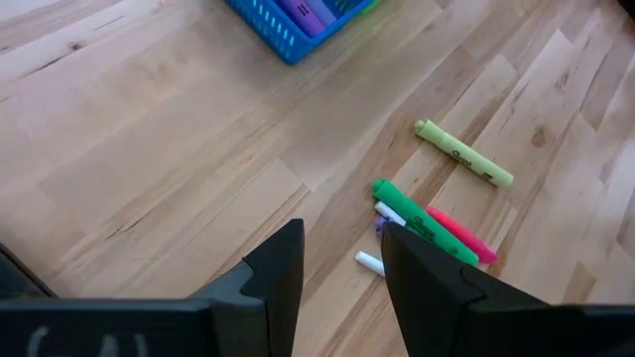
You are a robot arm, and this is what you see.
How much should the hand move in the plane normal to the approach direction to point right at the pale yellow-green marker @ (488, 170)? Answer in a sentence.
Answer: The in-plane displacement from the gripper axis to the pale yellow-green marker @ (488, 170) amounts to 16.4 centimetres right and 4.7 centimetres down.
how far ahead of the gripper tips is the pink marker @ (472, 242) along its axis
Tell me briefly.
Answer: 17.4 centimetres more.
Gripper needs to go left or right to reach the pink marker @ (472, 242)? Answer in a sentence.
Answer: That's right.
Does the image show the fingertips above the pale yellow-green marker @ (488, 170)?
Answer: No.
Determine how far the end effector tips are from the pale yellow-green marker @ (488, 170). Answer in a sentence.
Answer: The pale yellow-green marker @ (488, 170) is 27.9 centimetres away.
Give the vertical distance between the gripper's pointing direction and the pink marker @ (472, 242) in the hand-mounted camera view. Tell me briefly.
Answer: 10.6 centimetres down.
